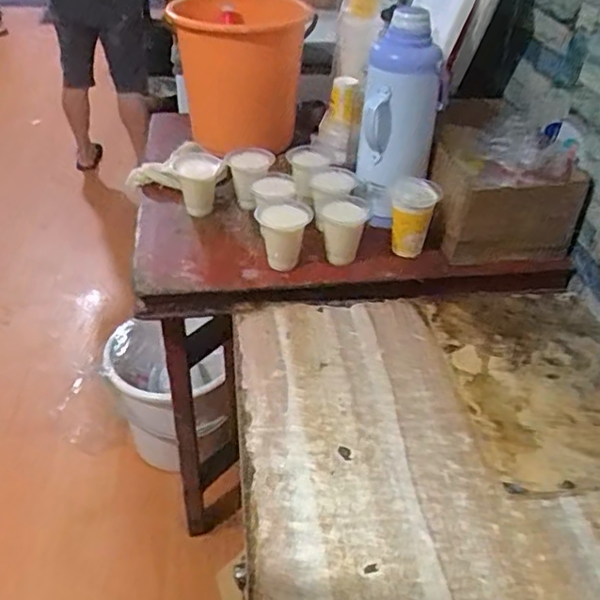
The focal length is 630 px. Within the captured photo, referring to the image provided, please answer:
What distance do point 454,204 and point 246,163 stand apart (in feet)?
1.332

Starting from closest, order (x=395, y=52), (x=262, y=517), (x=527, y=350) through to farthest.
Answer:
1. (x=262, y=517)
2. (x=527, y=350)
3. (x=395, y=52)

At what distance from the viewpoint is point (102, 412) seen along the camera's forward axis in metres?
1.524

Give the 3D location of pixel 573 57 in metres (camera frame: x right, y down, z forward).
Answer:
(0.464, -0.411, 1.071)

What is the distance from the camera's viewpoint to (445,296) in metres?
1.015

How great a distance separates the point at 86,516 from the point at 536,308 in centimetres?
107.8

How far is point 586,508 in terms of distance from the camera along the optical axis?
722 mm

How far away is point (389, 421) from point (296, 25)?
0.874 meters

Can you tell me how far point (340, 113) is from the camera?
127.9cm

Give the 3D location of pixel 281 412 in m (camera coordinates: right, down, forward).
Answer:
(-0.024, 0.147, 0.828)

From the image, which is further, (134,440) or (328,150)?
(134,440)

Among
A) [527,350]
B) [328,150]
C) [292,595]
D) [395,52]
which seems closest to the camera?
[292,595]

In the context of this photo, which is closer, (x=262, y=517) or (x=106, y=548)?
(x=262, y=517)

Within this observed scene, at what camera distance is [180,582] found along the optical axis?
53.06 inches

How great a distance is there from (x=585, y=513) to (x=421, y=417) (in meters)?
0.216

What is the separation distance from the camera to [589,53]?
3.114 feet

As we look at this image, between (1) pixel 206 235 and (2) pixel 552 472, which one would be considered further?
(1) pixel 206 235

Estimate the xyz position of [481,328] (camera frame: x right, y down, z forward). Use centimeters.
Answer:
(27.8, 4.4, 96.9)

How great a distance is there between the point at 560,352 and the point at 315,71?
98.4cm

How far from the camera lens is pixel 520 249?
41.49 inches

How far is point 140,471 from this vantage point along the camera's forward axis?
151.1 cm

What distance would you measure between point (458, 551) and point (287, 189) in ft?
2.151

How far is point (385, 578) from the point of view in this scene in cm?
65.1
